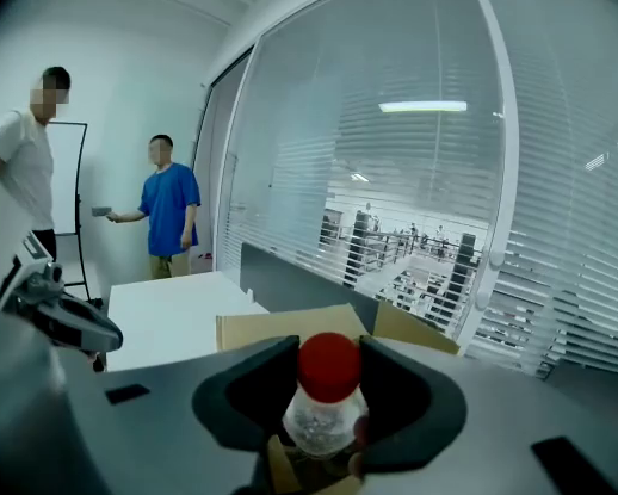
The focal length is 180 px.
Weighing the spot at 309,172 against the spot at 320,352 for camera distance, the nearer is the spot at 320,352.
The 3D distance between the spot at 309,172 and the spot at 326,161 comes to 8.0 cm.
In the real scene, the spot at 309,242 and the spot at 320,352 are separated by 57.1 cm, point to point.
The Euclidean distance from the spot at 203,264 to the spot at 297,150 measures 196.0 cm.
